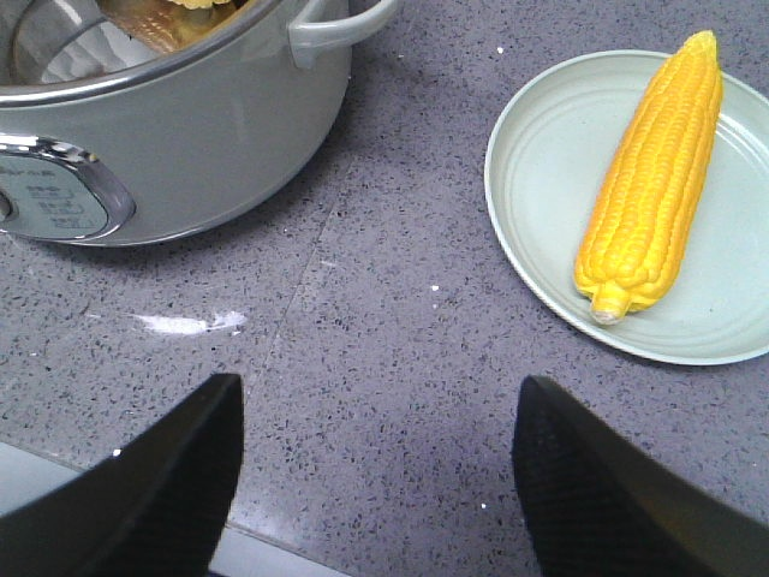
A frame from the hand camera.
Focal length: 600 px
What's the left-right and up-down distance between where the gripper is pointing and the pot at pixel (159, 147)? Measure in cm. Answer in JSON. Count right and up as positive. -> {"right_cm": -9.1, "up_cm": 3.0}
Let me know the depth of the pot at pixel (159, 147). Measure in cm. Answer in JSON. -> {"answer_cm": 24.7}
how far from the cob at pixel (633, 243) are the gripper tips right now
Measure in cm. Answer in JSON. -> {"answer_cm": 21.5}
